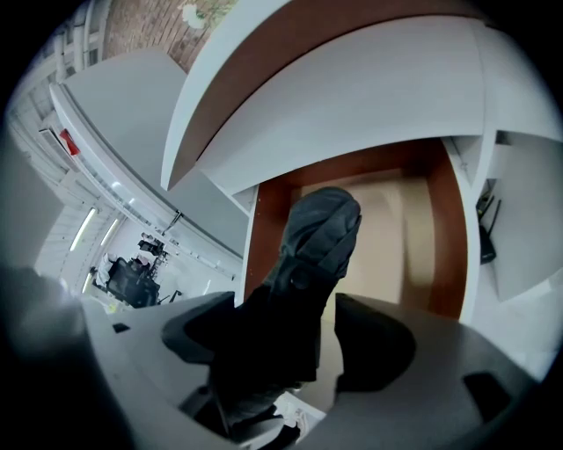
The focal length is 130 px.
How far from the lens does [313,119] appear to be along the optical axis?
0.08m

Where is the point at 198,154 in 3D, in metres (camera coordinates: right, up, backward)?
(-0.112, 0.098, -0.147)

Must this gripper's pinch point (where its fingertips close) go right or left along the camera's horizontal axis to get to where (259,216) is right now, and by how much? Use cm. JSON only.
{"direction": "left", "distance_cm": 3.6}

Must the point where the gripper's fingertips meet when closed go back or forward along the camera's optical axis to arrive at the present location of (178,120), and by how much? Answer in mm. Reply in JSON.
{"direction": "back", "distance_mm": 54}

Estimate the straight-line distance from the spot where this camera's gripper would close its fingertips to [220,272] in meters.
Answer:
1.11

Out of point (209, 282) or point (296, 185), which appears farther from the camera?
point (209, 282)

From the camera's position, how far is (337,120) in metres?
0.08

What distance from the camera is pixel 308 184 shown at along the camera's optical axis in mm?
283

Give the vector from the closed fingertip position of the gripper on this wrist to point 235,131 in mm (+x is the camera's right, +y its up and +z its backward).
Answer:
(-40, 149, -6)

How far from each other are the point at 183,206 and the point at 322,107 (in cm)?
49.2

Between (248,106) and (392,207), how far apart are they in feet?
0.75

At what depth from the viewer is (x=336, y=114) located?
7.2 cm

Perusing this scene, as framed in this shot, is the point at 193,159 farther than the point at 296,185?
No

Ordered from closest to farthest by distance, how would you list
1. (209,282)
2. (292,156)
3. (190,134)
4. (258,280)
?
(190,134), (292,156), (258,280), (209,282)

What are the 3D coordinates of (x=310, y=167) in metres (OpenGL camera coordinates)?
(0.054, 0.112, -0.234)

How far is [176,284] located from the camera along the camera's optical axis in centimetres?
187.5

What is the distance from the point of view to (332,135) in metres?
0.09

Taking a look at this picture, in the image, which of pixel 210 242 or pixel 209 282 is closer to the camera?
pixel 210 242

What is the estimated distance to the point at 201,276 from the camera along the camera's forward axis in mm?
1467

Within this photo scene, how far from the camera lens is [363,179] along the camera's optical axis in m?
0.21

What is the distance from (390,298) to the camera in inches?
5.79

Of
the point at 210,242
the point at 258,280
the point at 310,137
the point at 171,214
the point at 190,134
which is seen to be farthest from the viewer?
the point at 210,242

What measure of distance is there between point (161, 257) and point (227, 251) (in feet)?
14.37

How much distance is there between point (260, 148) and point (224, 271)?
3.729ft

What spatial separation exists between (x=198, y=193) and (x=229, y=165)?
33.8 centimetres

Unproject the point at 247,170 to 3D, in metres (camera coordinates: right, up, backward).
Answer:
(-0.043, 0.071, -0.154)

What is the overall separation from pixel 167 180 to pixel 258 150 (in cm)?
11.3
